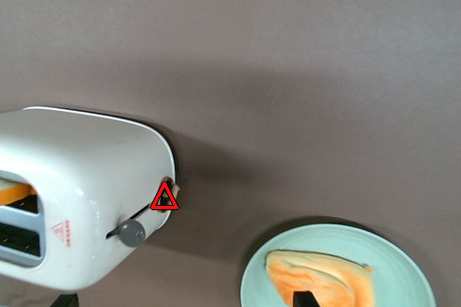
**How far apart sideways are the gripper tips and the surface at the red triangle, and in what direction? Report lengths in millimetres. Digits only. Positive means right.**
-42

